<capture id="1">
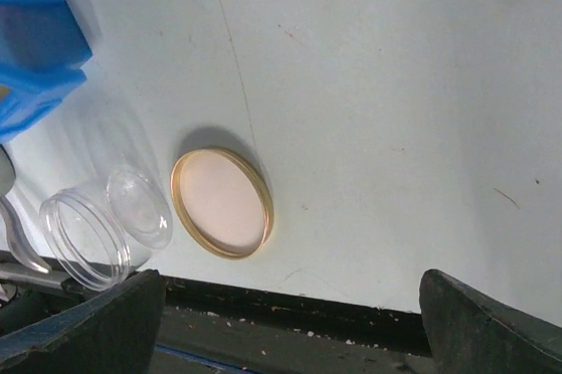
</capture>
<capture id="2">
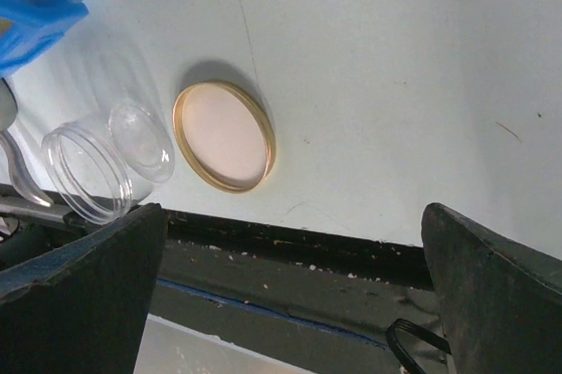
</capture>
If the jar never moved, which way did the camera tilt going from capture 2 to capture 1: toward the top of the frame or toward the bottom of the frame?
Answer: Toward the top of the frame
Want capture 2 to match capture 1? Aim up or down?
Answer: Up
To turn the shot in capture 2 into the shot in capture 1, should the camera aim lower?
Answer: No
